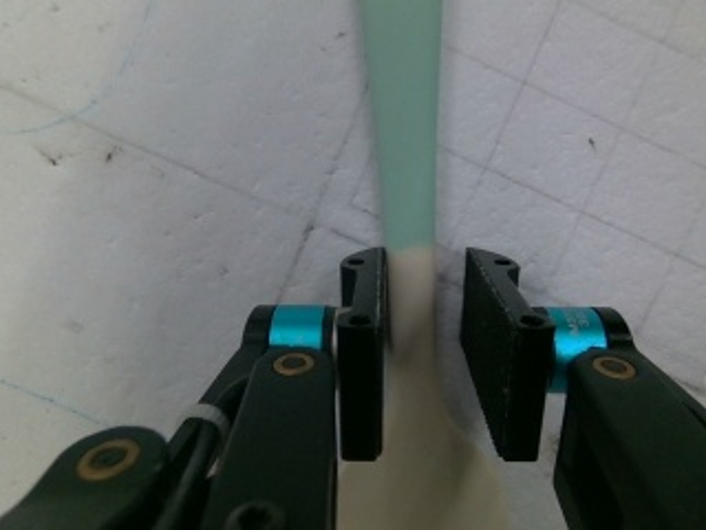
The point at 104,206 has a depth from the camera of 0.112 m.
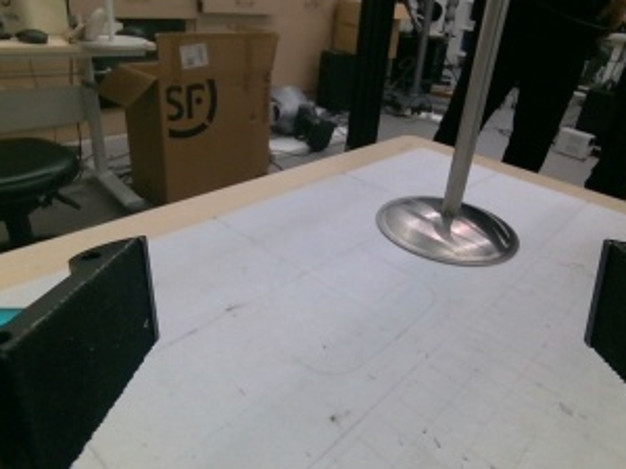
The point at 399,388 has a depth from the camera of 0.284 m.
